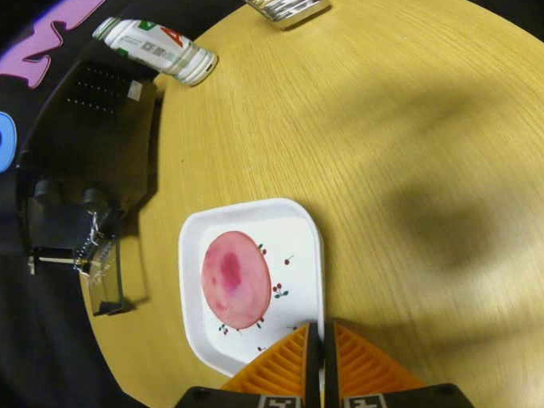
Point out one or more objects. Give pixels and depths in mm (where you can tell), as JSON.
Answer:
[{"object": "dark toaster oven", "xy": [84, 165]}, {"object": "white plate", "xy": [299, 240], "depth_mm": 173}]

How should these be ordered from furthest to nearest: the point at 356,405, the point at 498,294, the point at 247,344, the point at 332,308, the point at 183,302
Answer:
the point at 183,302, the point at 247,344, the point at 332,308, the point at 498,294, the point at 356,405

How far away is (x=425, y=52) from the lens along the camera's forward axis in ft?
0.442

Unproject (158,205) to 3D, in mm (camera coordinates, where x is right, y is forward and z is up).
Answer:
(-146, 311, 0)

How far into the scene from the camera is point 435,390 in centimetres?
4.9

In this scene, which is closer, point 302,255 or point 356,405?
point 356,405

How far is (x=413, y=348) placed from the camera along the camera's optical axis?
0.116 metres

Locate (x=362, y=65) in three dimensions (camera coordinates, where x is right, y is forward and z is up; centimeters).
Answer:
(6.2, 16.5, 12.5)

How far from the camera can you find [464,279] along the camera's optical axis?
10.7cm

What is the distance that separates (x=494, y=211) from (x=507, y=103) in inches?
3.23

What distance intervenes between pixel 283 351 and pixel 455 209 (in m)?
0.126

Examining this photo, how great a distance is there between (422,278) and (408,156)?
0.083 m

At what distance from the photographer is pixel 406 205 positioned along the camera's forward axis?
0.135 metres

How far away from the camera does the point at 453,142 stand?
12.1 cm

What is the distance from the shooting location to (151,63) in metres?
0.262

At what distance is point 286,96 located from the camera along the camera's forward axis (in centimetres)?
20.6

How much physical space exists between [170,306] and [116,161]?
0.208 meters
